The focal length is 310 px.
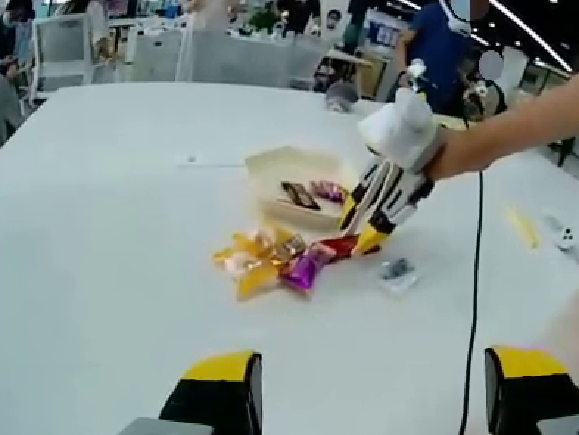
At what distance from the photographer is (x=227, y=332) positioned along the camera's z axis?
29.3 cm

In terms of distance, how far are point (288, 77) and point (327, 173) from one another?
93.9cm

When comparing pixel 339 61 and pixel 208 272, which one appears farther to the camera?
pixel 339 61

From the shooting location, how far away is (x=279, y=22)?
2.663 metres

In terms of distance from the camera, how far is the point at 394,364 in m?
0.282

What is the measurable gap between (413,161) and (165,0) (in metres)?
6.596

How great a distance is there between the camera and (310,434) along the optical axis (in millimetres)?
218

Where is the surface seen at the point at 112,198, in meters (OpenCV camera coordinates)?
(-0.275, -0.025, 0.423)

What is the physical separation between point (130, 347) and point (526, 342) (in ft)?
1.553

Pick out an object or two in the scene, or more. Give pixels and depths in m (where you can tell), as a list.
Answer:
- white table (80, 273)
- small clear wrapper (401, 273)
- container (274, 159): 0.567 m
- black cable (475, 288)

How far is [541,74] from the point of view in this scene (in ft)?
12.447

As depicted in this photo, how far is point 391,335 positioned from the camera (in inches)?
12.31

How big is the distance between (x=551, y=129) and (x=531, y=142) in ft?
0.098

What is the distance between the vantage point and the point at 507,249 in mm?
485

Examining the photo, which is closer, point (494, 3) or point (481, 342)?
point (481, 342)

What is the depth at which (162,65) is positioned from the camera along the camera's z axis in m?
2.163

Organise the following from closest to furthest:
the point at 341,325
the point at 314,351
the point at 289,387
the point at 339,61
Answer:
the point at 289,387 → the point at 314,351 → the point at 341,325 → the point at 339,61

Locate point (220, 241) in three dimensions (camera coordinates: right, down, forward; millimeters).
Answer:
(-90, 30, 397)
